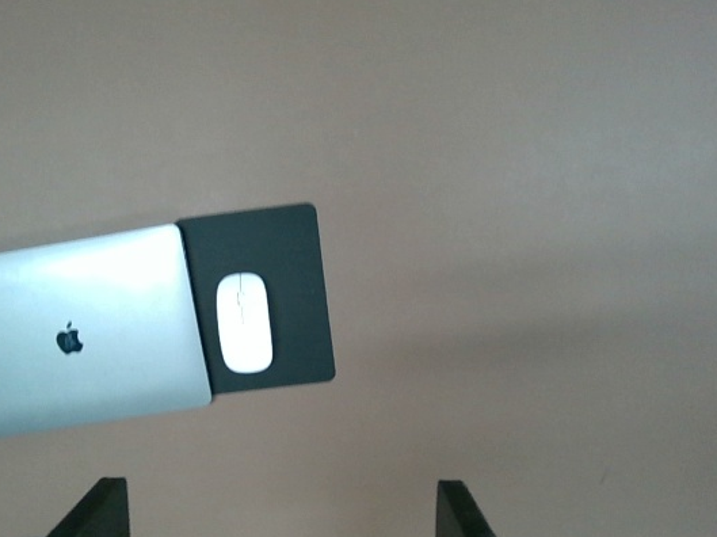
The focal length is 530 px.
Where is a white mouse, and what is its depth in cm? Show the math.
Pixel: (241, 322)
Edges: (238, 273), (249, 372)
Apparent size = sqrt((249 - 238)^2 + (372 - 273)^2) = 100 px
Actual size: about 11.4 cm
Depth = focal length * actual size / apparent size = 530 * 11.4 / 100 = 60.4 cm
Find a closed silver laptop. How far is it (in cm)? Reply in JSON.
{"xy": [73, 332], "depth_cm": 60.0}
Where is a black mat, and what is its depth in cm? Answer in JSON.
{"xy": [297, 250], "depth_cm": 59.8}
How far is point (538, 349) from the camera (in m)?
0.611
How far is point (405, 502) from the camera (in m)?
0.633
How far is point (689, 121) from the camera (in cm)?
58.0
